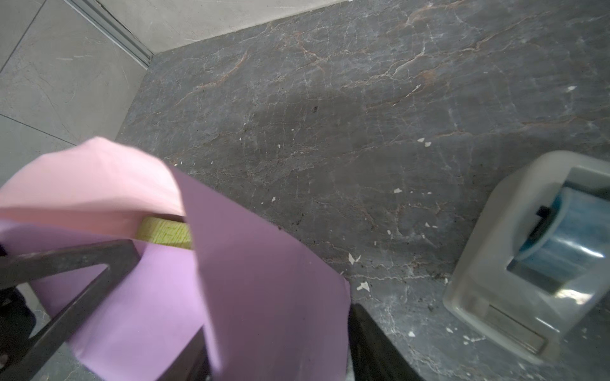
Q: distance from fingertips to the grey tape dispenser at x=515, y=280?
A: Around 0.144 m, I'd say.
